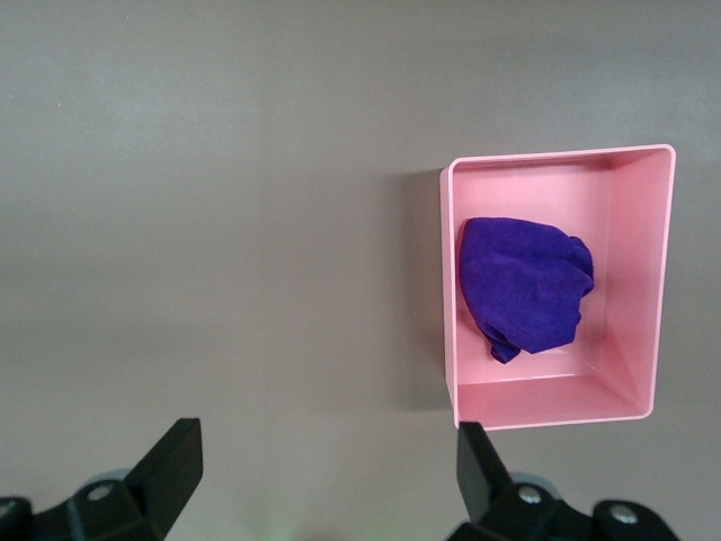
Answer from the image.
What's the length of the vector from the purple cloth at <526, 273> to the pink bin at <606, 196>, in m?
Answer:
The segment joining the purple cloth at <526, 273> and the pink bin at <606, 196> has a length of 0.148 m.
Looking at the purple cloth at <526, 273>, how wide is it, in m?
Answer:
The width across the purple cloth at <526, 273> works out to 0.166 m.
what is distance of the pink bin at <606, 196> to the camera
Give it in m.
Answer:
The distance from the camera to the pink bin at <606, 196> is 0.565 m.
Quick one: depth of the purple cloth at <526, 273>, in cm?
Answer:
The camera sees the purple cloth at <526, 273> at a depth of 55.6 cm.
